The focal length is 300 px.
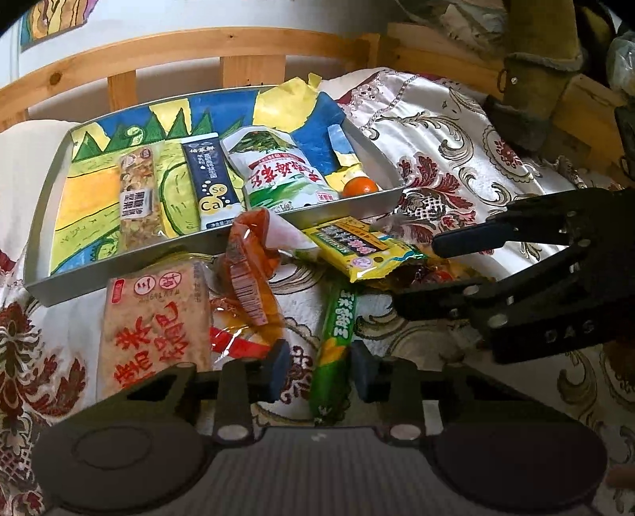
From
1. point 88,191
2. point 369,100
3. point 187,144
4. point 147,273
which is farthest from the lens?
point 369,100

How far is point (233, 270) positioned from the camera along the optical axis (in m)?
0.182

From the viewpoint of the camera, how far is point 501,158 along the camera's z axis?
304 mm

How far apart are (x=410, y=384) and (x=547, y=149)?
0.457 metres

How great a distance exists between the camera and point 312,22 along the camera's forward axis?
1.446ft

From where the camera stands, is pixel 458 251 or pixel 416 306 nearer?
pixel 416 306

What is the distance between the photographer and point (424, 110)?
1.174 feet

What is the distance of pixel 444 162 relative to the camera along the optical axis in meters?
0.330

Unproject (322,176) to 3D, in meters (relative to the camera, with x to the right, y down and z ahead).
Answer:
(0.002, -0.104, 0.294)

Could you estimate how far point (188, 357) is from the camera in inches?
5.45

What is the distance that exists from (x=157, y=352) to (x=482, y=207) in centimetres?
32.8

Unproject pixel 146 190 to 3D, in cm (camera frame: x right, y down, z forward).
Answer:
(-14.5, -7.1, 20.7)

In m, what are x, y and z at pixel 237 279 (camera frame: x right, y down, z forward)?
(-0.052, 0.002, 0.181)

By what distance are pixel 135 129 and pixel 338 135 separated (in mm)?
262

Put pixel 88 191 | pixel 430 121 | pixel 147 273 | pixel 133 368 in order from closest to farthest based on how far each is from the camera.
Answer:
pixel 133 368
pixel 147 273
pixel 88 191
pixel 430 121

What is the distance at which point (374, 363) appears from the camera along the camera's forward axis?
0.106 metres

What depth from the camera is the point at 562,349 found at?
0.251 ft

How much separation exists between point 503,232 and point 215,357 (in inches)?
7.70

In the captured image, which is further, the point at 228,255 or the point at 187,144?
the point at 187,144

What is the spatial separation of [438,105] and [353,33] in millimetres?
362

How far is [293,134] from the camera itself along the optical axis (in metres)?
0.339

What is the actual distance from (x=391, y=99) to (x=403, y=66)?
223 millimetres
